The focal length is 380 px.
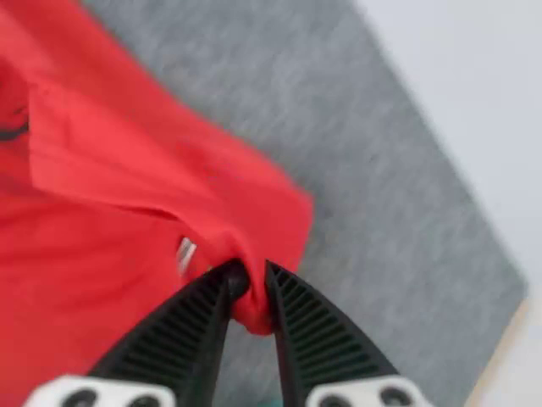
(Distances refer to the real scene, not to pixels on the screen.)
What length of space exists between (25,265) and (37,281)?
1.0 cm

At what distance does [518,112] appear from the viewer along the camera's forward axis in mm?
310

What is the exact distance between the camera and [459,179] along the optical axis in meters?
0.414

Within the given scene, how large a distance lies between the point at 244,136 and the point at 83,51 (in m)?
0.116

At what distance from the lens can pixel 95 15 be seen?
0.756 feet

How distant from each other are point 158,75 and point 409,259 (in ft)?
0.939

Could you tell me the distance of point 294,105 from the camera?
304 millimetres

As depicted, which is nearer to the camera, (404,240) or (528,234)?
(404,240)

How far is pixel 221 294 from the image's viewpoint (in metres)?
0.112

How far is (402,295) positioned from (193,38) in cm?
30.1

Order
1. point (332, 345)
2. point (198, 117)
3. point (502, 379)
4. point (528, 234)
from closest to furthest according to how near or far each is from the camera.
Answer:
1. point (332, 345)
2. point (198, 117)
3. point (528, 234)
4. point (502, 379)

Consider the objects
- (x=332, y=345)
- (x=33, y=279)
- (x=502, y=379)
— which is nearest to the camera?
(x=332, y=345)

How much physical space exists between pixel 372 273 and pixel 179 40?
256mm

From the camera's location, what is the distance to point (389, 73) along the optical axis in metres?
0.353

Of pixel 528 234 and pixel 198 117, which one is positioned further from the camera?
pixel 528 234

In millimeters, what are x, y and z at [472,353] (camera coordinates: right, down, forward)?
(227, 176, 452)

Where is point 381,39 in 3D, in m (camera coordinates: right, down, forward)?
(0.091, -0.147, 0.342)

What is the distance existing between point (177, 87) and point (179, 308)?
0.193 metres

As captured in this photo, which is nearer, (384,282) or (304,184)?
(304,184)

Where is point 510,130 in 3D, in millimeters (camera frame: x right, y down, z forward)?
(198, -63, 328)

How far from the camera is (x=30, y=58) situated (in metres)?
0.193

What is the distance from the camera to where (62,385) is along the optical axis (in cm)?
7.1

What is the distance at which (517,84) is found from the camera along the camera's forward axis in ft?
0.962
